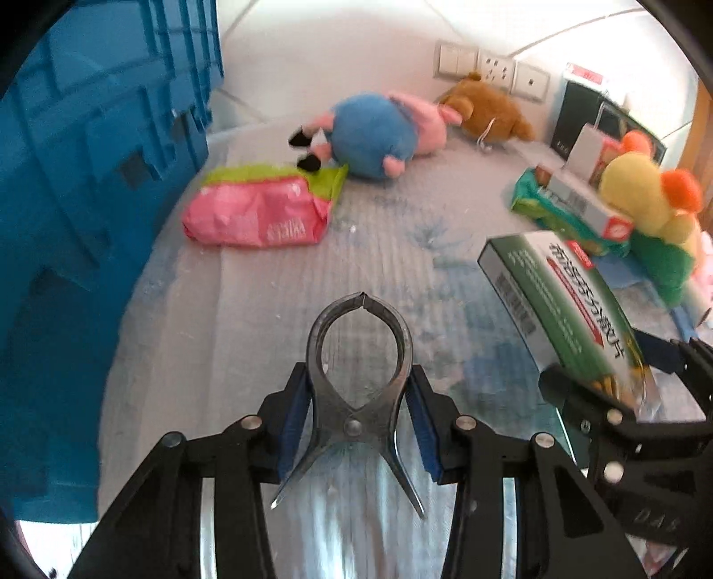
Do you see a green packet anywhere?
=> Yes.
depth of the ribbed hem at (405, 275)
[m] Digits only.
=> Not in the image.
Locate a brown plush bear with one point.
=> (485, 111)
